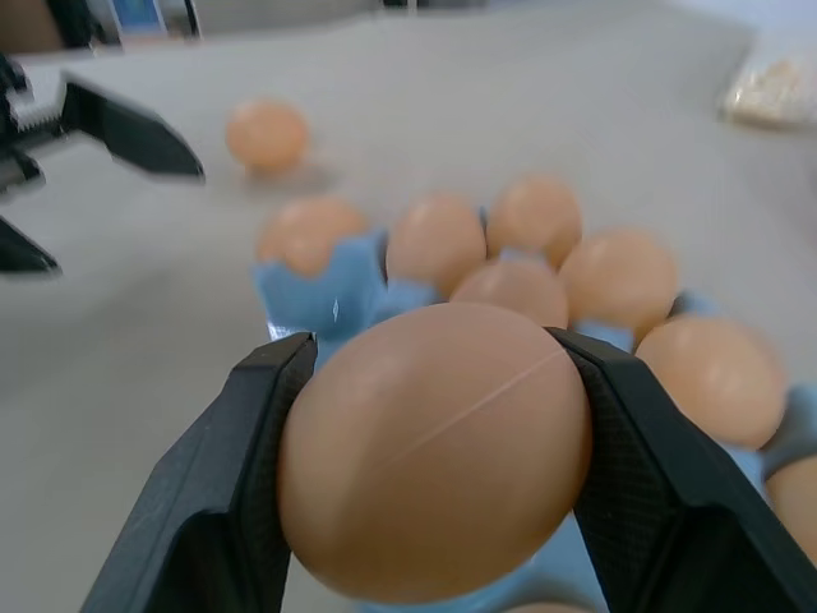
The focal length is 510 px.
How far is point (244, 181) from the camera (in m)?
0.329
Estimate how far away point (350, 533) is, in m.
0.063
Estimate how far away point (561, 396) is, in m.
0.071
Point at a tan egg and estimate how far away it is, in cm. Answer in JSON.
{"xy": [435, 443], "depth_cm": 6.5}
